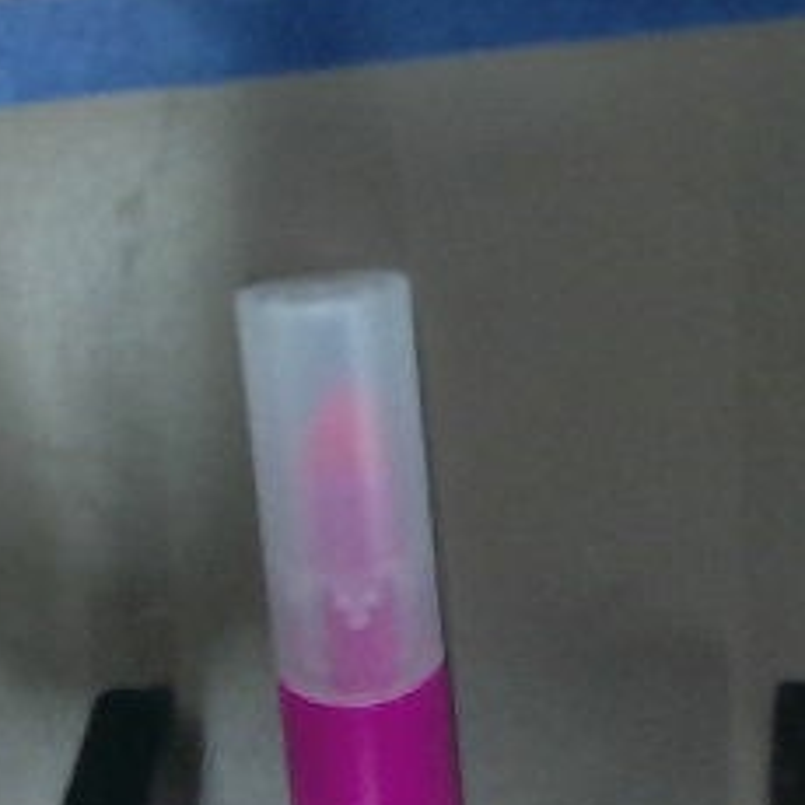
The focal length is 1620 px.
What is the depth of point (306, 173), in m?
0.150
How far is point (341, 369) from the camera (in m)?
0.146
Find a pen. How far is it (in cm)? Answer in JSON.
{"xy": [330, 390], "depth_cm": 14.5}
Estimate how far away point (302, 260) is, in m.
0.151
